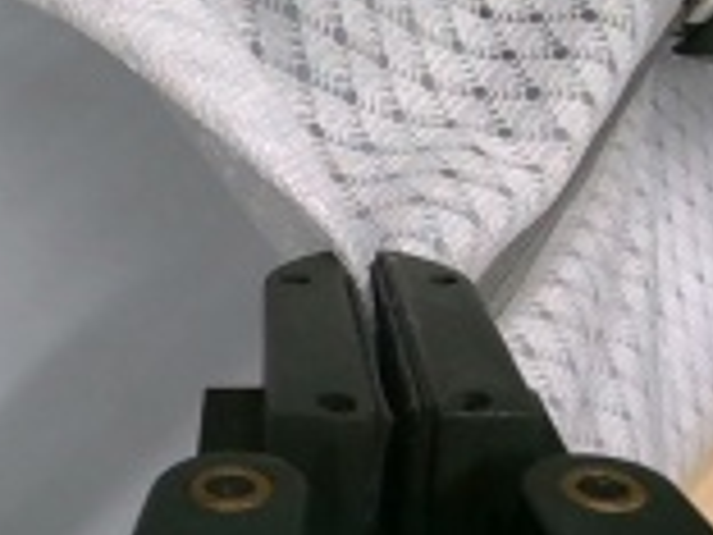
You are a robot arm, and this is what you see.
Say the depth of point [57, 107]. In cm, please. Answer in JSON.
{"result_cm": 18.2}
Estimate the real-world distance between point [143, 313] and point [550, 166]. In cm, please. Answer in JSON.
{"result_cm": 7.3}
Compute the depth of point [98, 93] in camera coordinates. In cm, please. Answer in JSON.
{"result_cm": 18.5}
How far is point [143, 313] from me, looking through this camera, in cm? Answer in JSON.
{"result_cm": 17.1}
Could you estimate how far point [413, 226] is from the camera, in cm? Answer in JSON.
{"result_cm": 13.7}
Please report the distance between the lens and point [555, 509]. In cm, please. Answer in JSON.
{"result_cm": 7.2}
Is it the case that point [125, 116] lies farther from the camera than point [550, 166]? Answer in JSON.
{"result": true}
